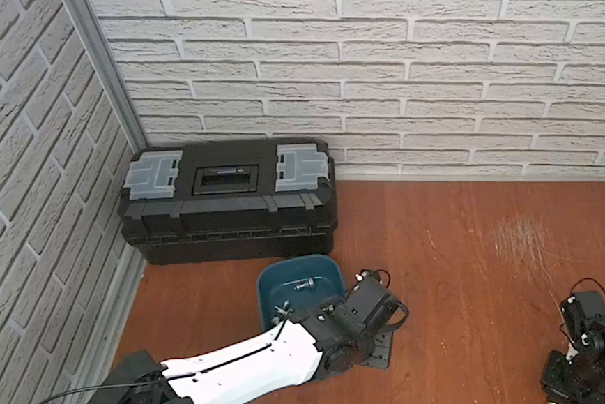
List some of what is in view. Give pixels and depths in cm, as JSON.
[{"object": "black plastic toolbox", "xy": [221, 199], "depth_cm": 95.3}]
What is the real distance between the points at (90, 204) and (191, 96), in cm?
30.8
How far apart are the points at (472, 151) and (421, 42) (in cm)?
31.4
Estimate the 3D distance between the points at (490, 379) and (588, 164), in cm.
62.9
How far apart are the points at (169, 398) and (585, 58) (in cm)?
97.1
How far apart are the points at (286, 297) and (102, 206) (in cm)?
42.1
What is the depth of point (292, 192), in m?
0.987
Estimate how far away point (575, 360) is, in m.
0.768
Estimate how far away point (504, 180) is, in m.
1.248
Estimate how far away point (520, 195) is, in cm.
120.9
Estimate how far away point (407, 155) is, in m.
1.222
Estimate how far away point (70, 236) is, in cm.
92.2
